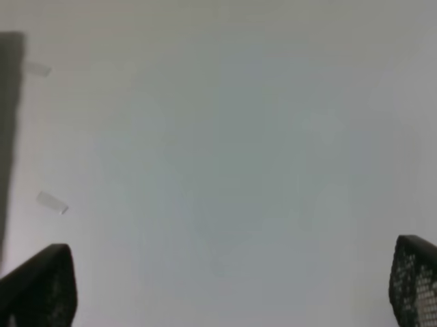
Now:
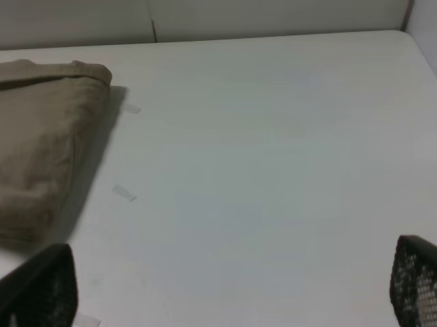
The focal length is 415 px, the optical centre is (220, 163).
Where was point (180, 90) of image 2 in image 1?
[98, 30]
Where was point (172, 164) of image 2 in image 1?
[105, 153]
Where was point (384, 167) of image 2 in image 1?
[368, 122]
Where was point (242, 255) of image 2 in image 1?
[207, 272]
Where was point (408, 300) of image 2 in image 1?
on the gripper
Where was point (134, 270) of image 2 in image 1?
[81, 312]
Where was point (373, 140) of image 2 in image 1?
[353, 83]
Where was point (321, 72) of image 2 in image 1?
out of view
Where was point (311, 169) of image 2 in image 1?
[280, 139]
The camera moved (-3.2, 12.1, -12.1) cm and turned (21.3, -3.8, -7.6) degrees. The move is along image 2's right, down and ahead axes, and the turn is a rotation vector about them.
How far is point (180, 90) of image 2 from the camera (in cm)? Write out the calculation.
Same point in image 1: (98, 30)
Lens distortion: small
With the camera's turn undone = (98, 30) rotated by (-21.3, 3.8, 7.6) degrees = (140, 177)
Shift in y = 177 - 90 = 87 px
Pixels from centre = 177 - 163 = 14 px
Depth = (focal length * move down - pixels from centre * move ahead) / shift = (415 * 12.1 - 14 * (-12.1)) / 87 = (5021.5 - (-169.4)) / 87 = 5190.9 / 87 = 59.7 cm
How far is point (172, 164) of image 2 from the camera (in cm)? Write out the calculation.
Same point in image 1: (105, 153)
Lens distortion: small
With the camera's turn undone = (105, 153) rotated by (-21.3, 3.8, 7.6) degrees = (121, 297)
Shift in y = 297 - 164 = 133 px
Pixels from centre = 297 - 163 = 134 px
Depth = (focal length * move down - pixels from centre * move ahead) / shift = (415 * 12.1 - 134 * (-12.1)) / 133 = (5021.5 - (-1621.4)) / 133 = 6642.9 / 133 = 49.9 cm
